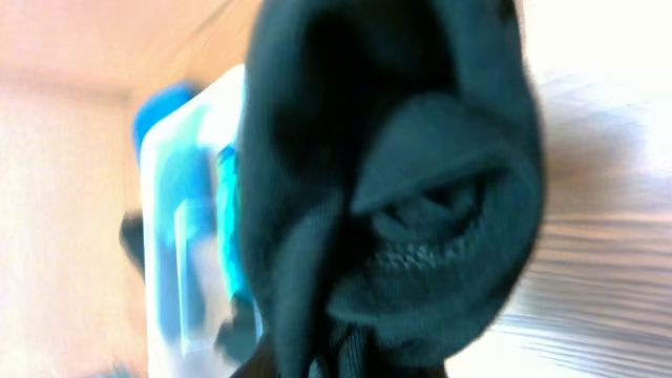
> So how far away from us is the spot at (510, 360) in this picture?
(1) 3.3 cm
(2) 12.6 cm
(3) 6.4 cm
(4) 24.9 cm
(4) 24.9 cm
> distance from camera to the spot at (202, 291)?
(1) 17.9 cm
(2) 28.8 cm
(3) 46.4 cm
(3) 46.4 cm
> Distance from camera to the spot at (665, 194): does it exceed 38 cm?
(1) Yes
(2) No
(2) No
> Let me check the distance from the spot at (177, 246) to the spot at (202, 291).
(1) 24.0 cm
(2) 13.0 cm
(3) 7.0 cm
(3) 7.0 cm
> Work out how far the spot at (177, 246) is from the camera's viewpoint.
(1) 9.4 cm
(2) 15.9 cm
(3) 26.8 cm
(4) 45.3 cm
(4) 45.3 cm
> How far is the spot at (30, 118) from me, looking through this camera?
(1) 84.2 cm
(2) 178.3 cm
(1) 84.2 cm
